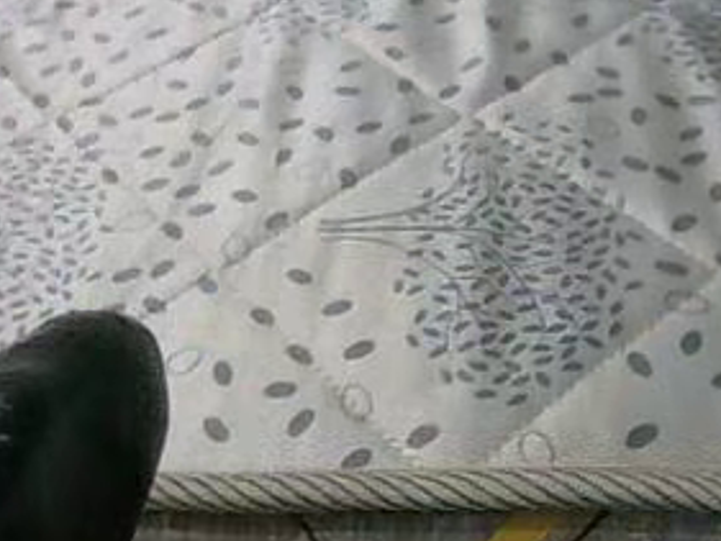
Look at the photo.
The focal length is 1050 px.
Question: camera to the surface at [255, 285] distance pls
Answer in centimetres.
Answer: about 30.0 centimetres

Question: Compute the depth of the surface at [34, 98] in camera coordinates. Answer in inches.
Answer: about 14.9 inches

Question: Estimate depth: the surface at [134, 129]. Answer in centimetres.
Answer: about 35.8 centimetres

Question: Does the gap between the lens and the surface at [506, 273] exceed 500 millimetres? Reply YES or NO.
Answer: NO

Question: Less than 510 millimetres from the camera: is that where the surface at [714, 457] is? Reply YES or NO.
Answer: YES

